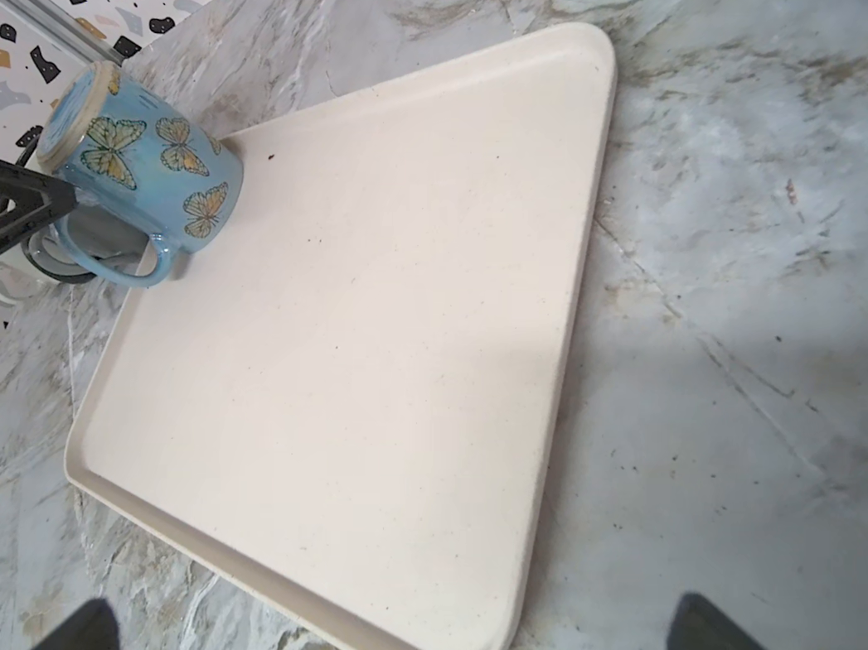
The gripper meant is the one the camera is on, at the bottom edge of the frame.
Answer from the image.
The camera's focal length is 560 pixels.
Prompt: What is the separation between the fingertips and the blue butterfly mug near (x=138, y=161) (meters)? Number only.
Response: 0.355

